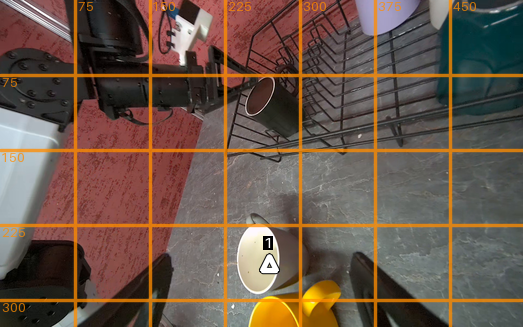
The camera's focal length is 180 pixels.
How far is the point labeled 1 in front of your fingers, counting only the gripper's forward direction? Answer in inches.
5.2 in

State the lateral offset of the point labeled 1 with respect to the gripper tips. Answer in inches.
0.8 in to the right

